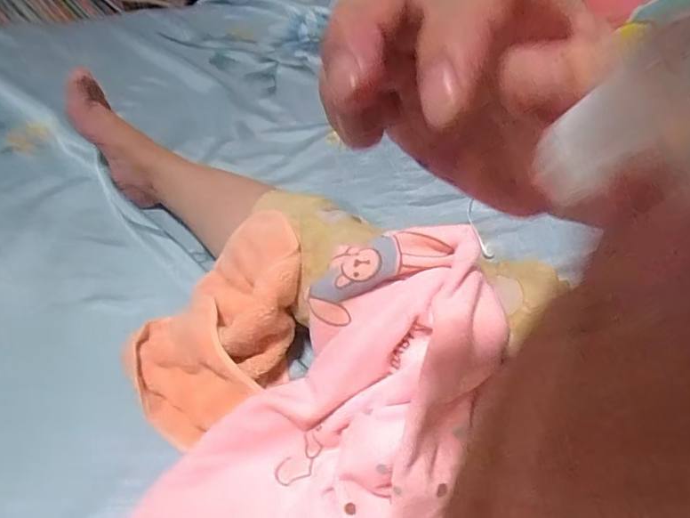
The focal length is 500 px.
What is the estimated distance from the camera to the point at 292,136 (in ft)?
2.725

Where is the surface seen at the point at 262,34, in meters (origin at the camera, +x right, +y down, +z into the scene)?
(-0.167, -0.455, 1.023)

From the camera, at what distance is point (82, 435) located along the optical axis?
1.775ft

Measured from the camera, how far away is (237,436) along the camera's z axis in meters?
0.487

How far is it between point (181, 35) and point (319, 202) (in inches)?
26.49

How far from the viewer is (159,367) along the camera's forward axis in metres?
0.551

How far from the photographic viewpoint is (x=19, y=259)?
0.688 m

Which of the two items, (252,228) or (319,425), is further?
(252,228)

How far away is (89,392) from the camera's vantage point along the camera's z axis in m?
0.571

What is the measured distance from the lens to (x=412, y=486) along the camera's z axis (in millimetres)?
351

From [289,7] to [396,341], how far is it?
0.867 meters

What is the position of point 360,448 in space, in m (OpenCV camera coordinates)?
(0.012, 0.150, 0.402)

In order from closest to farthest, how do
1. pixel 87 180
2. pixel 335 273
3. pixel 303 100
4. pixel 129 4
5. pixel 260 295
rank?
1. pixel 335 273
2. pixel 260 295
3. pixel 87 180
4. pixel 303 100
5. pixel 129 4

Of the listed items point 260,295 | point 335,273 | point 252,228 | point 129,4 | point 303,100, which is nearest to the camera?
point 335,273

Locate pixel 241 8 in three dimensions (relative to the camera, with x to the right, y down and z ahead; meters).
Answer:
(-0.224, -0.541, 1.090)

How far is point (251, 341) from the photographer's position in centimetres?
51.5

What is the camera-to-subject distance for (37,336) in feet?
2.007

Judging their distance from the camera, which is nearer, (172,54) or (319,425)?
(319,425)

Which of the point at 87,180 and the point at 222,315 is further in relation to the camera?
the point at 87,180

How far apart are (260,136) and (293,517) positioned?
593mm

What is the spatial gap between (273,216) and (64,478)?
345 mm

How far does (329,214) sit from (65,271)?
15.24 inches

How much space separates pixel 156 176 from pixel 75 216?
153 mm
